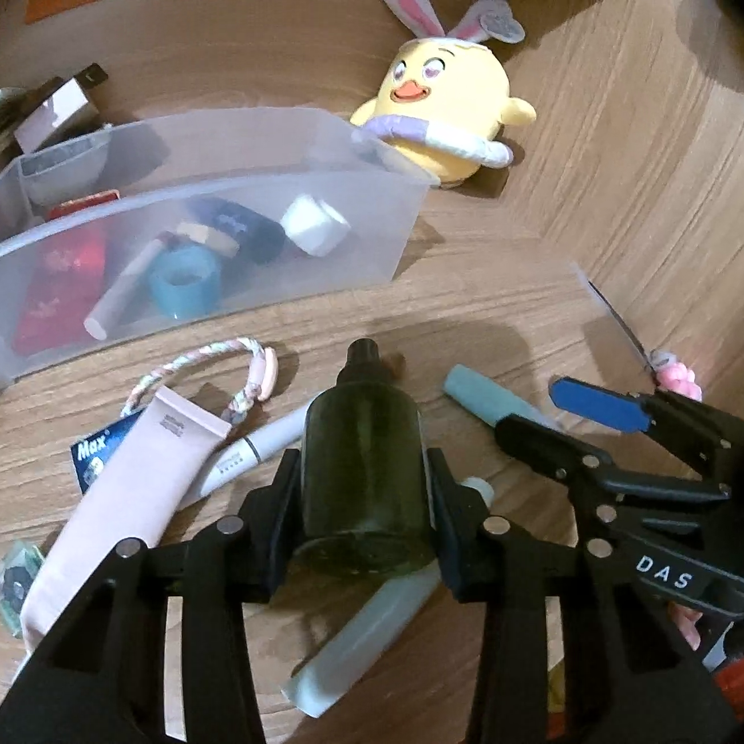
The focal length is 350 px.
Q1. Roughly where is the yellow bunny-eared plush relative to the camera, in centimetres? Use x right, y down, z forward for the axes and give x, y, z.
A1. (8.2, -27.0, 23.9)

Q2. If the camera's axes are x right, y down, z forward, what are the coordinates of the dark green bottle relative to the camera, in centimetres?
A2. (0.0, 3.3, 7.8)

